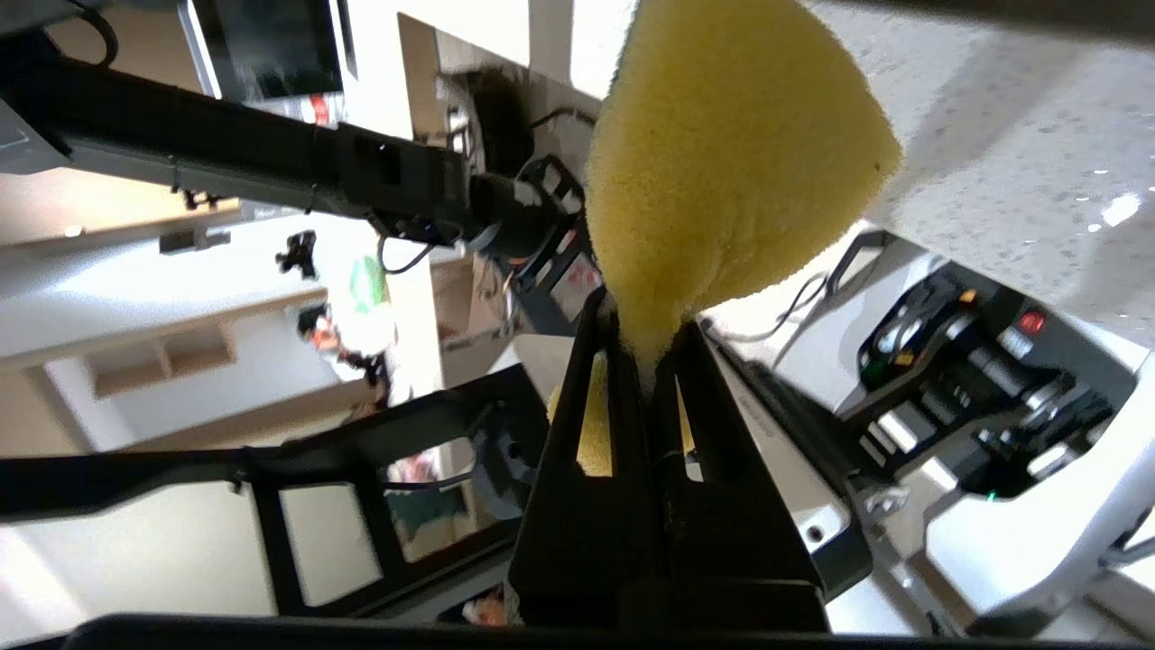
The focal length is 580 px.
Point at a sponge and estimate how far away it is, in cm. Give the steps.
Location: (722, 153)
Edges: (589, 231), (842, 44)
Apparent span = sqrt((842 - 589)**2 + (231 - 44)**2) = 315 px
Real span ~ 5.2 cm
Depth = focal length * real span / apparent span = 580 * 5.2 / 315 = 9.6 cm
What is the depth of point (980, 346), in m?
0.871
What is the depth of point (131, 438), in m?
2.973
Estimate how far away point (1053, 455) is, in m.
0.836
